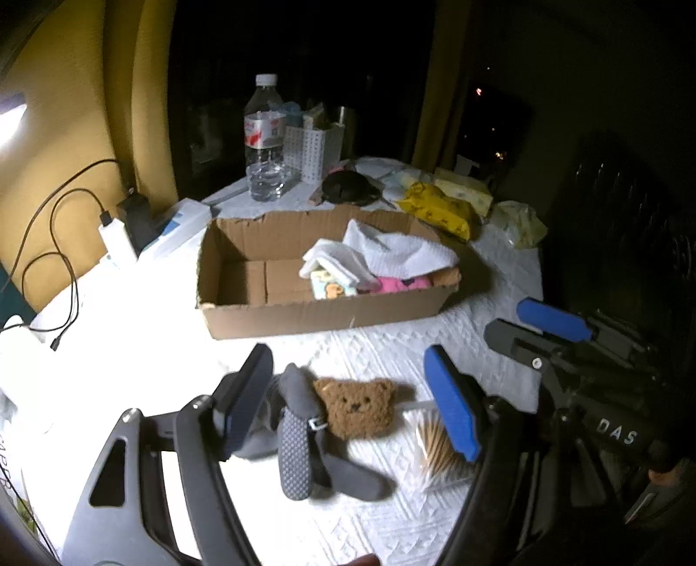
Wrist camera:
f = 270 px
(1) Please verify whether the lens is less than 0.51 m from pixel <238, 318>.
Solution: Yes
(2) Please verify whether the lens is less than 0.38 m from pixel <214, 141>.
Solution: No
(3) Please verify whether the lens is less than 0.03 m from pixel <184, 423>.
Solution: No
